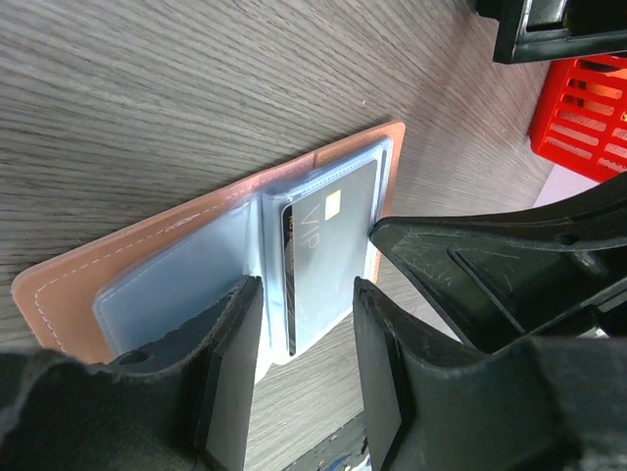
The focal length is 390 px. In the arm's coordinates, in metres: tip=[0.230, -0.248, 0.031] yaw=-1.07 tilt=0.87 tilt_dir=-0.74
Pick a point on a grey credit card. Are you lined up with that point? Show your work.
Grey credit card: pixel (325, 228)
Spot straight below the gripper: (295, 278)
Gap right in the picture ≈ 0.018 m
Gap up in the picture ≈ 0.014 m
Picture right, in the arm's axes = (cos(yaw), sin(yaw)) = (cos(-1.07), sin(-1.07)) = (0.480, -0.877)
Picture up, in the arm's axes = (-sin(yaw), cos(yaw)) = (0.877, 0.480)
Move = gap right × picture right + gap up × picture up = 0.018 × (0.480, -0.877) + 0.014 × (0.877, 0.480) = (0.021, -0.009) m
New position = tip + move = (0.230, -0.248) + (0.021, -0.009) = (0.251, -0.257) m
Length of the move = √(0.021² + (-0.009)²) = 0.023 m
Lined up (within 0.02 m)? 0.023 ≥ 0.02, so no
